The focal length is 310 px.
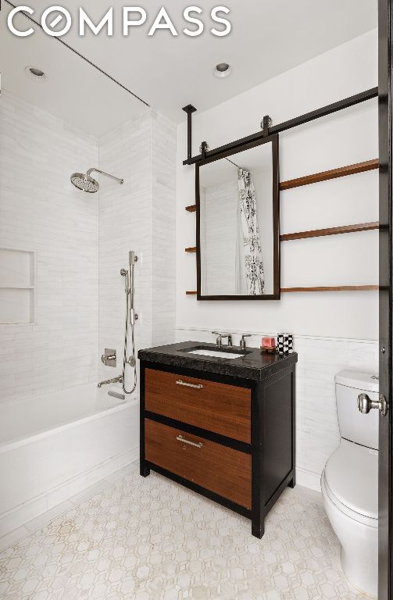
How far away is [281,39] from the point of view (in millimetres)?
1744

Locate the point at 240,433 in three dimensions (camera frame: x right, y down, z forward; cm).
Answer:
(22, 68, 155)

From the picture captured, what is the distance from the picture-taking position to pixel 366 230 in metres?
1.68

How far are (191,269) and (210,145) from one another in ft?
3.15

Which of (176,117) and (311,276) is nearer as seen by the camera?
(311,276)

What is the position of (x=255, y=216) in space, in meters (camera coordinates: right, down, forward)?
(0.40, -0.57, 2.06)

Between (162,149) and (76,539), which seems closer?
(76,539)

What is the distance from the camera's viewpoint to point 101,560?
138cm

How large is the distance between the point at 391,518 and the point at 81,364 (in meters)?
2.53

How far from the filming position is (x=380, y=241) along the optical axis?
0.77 metres

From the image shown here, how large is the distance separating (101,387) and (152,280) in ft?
3.63

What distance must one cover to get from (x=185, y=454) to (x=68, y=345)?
1.43 m

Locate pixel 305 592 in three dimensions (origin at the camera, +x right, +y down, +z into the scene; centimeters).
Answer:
(44, 118, 123)

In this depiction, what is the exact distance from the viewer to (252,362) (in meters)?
1.65

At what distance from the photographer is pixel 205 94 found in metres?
2.22

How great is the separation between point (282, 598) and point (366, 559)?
0.36 metres

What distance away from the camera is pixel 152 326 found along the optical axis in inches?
93.2

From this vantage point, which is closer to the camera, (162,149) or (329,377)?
(329,377)

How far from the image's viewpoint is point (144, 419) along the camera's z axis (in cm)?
202

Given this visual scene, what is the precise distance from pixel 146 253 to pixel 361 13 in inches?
73.6

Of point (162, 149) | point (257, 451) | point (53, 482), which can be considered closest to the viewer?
point (257, 451)

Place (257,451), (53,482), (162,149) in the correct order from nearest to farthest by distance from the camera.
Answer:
(257,451) → (53,482) → (162,149)

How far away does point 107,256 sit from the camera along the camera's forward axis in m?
2.75
